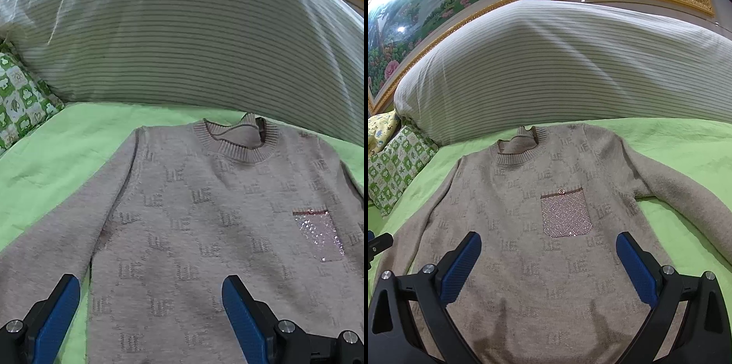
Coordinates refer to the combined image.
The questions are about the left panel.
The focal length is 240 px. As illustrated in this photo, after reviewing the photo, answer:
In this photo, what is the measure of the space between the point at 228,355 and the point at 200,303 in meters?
0.059

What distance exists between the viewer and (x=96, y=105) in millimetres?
465

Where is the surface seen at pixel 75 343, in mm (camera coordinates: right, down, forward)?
(-91, 140, 160)

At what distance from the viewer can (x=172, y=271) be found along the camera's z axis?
231mm

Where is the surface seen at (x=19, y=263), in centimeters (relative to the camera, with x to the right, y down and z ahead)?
(-18.1, 8.7, 21.1)

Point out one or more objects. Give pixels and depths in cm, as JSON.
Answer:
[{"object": "beige knit sweater", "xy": [194, 249], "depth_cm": 25.4}, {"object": "large striped pillow", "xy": [213, 30], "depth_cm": 37.5}]

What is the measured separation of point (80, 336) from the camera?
166 millimetres

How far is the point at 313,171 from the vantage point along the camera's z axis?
1.102 ft

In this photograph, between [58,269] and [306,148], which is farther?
[306,148]

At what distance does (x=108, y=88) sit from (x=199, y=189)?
31.5 cm

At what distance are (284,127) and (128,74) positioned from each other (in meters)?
0.318

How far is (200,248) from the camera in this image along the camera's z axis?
10.05 inches

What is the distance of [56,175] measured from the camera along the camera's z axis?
32.8cm

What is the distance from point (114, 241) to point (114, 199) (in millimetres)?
68

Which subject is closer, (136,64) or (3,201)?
(3,201)

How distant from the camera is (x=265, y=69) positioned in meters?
0.385

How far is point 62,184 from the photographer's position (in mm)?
316

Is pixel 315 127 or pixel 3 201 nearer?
pixel 3 201
